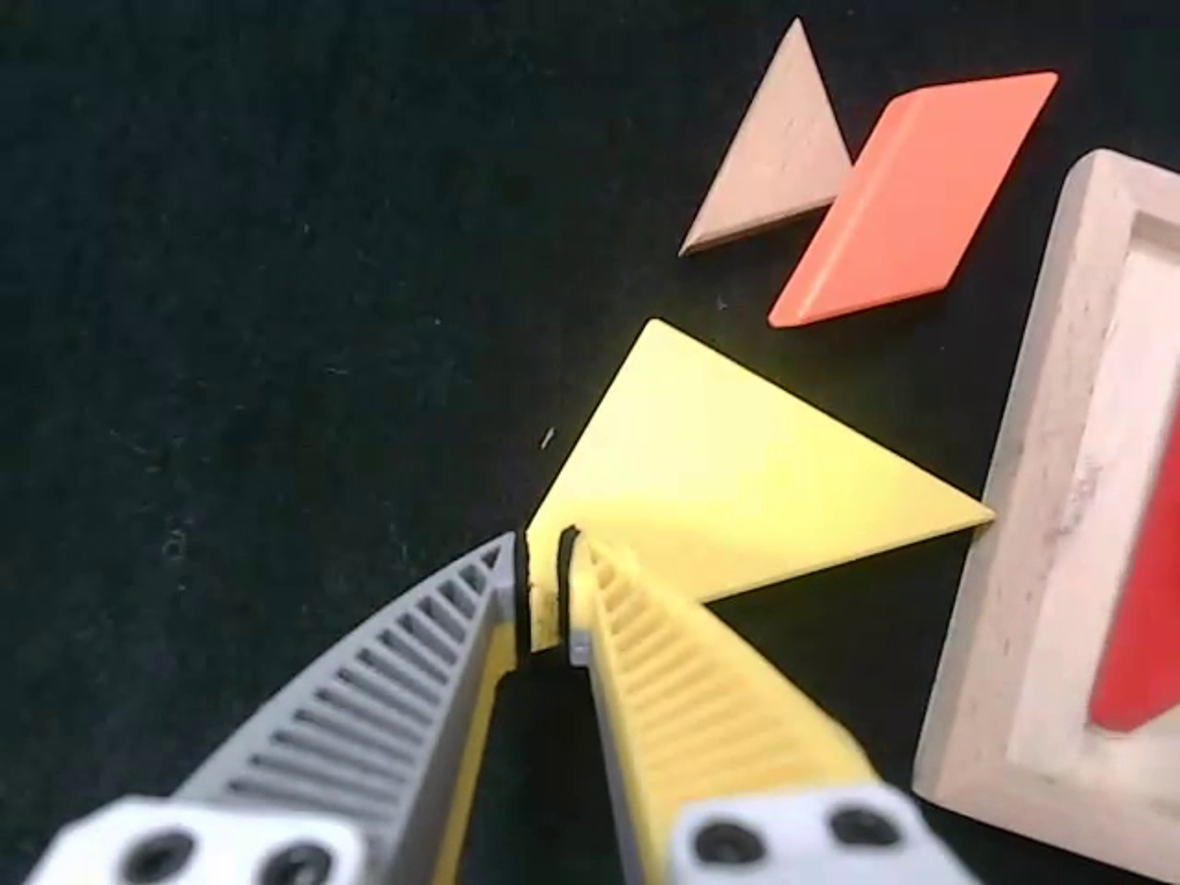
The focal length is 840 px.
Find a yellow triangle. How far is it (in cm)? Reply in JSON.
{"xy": [734, 489], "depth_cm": 13.8}
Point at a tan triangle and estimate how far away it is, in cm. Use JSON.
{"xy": [784, 166], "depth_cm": 15.0}
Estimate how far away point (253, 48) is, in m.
0.154
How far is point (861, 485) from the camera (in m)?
0.138
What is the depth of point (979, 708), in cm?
14.0
